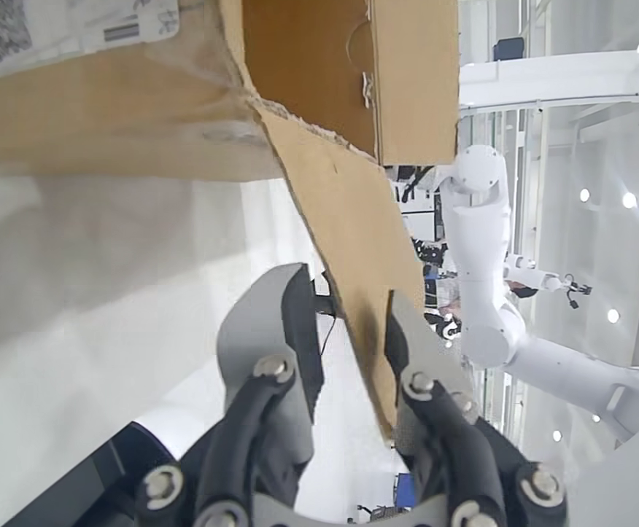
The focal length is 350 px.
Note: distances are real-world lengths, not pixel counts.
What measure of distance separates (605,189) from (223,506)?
716.6cm

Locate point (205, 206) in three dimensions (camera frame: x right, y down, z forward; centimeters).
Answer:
(-11.0, -5.5, 35.5)

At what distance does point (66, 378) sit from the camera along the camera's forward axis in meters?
0.212

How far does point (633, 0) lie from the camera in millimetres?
4078

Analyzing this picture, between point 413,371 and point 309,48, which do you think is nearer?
point 413,371

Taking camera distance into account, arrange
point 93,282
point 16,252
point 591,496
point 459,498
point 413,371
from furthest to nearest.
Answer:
point 591,496
point 93,282
point 16,252
point 413,371
point 459,498

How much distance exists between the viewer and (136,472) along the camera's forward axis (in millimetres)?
628

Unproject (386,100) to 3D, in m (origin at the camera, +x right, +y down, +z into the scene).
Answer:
(0.075, -0.180, 0.394)

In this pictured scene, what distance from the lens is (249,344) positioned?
0.324 ft

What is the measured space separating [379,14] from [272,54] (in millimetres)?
124

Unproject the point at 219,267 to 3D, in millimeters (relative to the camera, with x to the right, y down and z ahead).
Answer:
(-102, 4, 372)

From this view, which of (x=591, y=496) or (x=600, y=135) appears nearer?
(x=591, y=496)

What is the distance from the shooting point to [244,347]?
3.87 inches

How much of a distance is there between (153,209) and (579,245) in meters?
7.358

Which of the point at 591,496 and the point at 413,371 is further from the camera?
the point at 591,496

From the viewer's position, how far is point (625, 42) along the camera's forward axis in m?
4.333

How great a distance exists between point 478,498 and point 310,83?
16.84 inches

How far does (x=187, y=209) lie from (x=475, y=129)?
719.9 cm

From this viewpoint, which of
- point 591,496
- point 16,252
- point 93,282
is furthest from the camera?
point 591,496

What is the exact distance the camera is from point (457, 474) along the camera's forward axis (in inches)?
2.41

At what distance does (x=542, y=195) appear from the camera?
5.931 m

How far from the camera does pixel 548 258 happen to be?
6076 mm

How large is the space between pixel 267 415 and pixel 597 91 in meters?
5.945
